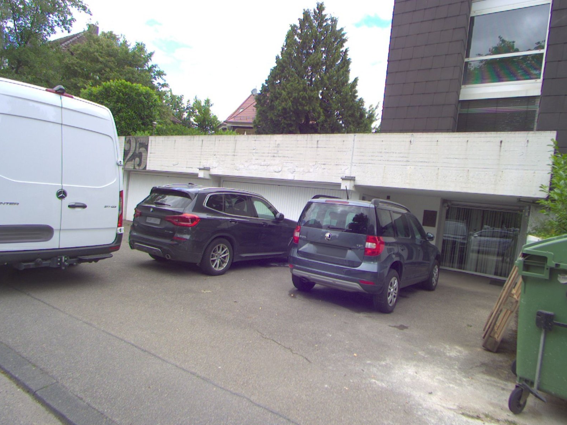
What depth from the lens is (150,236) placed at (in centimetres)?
649

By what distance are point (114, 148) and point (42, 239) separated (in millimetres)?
1614

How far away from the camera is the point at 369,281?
4875mm

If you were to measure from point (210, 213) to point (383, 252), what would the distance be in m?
3.35

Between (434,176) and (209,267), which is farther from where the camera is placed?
(434,176)

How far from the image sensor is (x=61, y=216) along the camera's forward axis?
486cm

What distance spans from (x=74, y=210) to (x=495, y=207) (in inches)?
400

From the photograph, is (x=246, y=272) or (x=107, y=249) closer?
(x=107, y=249)

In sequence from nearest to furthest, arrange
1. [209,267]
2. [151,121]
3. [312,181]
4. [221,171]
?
[209,267]
[312,181]
[221,171]
[151,121]

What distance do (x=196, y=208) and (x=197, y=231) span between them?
0.43 meters

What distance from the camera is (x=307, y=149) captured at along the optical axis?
1009 centimetres

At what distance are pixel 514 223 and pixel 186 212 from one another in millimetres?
8914

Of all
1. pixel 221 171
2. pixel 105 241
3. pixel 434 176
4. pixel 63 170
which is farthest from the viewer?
pixel 221 171

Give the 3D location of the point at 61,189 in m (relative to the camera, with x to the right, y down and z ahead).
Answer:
(-2.97, -0.29, 4.84)

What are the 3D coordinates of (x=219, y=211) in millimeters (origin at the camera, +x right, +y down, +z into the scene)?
(-1221, -10, 6789)

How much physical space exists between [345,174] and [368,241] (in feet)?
15.3

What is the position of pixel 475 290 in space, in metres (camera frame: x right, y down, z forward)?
(4.36, 1.70, 7.69)

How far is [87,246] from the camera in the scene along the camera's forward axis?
520cm

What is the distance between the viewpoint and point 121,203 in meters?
5.65

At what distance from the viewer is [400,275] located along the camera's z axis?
558 cm

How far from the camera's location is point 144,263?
7.20 meters

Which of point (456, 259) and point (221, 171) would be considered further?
point (221, 171)

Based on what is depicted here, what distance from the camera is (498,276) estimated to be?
9.73m
